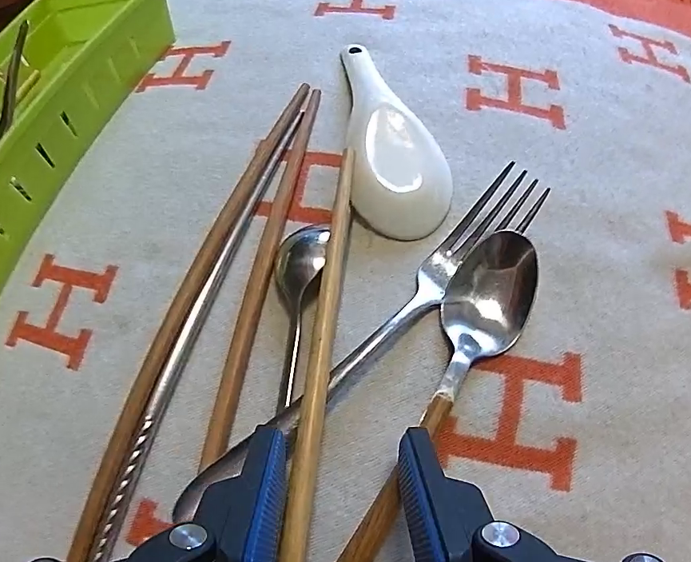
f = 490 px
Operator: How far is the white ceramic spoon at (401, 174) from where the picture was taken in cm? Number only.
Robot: 17
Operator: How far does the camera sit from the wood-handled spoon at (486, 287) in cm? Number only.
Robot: 16
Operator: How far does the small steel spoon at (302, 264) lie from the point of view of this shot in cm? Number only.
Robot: 17
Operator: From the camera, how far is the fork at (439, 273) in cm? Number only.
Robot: 17
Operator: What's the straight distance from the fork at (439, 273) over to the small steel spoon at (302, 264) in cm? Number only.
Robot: 5
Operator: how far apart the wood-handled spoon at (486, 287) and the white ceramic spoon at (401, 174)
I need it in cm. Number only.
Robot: 5
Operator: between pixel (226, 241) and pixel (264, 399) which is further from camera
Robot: pixel (226, 241)
